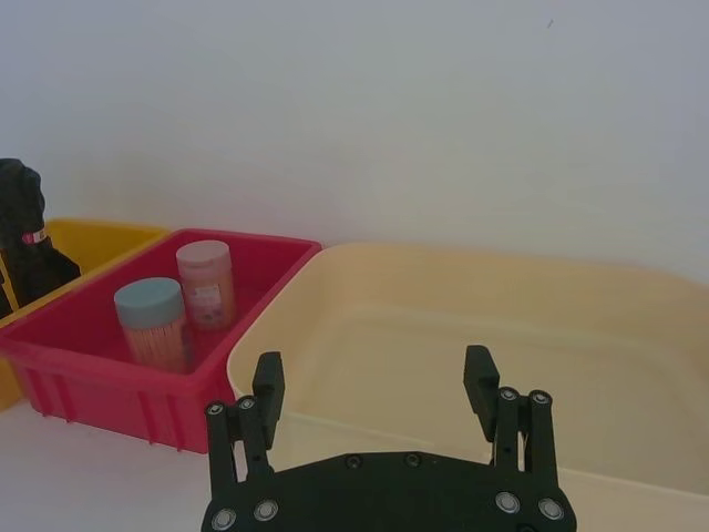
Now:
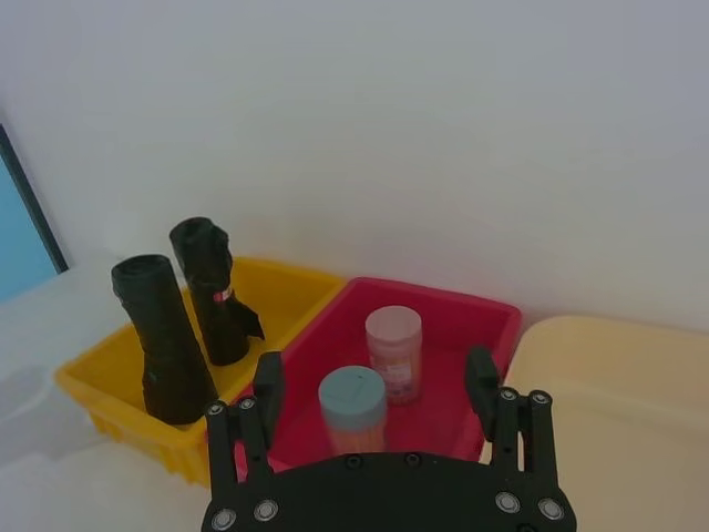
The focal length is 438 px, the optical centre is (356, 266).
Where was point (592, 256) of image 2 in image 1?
[368, 192]
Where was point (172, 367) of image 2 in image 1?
out of view
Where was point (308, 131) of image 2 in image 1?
[128, 87]
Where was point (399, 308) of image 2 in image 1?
[209, 241]
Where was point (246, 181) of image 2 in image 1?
[69, 139]
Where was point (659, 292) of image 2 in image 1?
[418, 217]
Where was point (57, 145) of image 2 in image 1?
out of view
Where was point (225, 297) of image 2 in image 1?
[37, 240]
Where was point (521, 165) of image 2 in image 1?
[307, 115]
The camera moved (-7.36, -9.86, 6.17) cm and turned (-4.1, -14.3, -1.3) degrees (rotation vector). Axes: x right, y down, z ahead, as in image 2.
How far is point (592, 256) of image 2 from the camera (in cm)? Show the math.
Same point in image 1: (368, 192)
Lens distortion: small
Corrected for the turn = (368, 192) rotated by (4.1, 14.3, 1.3) degrees = (484, 157)
Shift in x = 484 - 592 = -108 px
Pixels from centre = 484 - 356 = 128 px
Depth = (focal length × move right - pixels from centre × move ahead) / shift = (438 × (-7.36) - 128 × 6.17) / (-108) = (-3223.68 - 789.76) / (-108) = -4013.44 / (-108) = 37.2 cm
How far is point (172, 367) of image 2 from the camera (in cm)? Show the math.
Same point in image 1: out of view, so can't triangulate
Estimated depth ≈ 37.8 cm
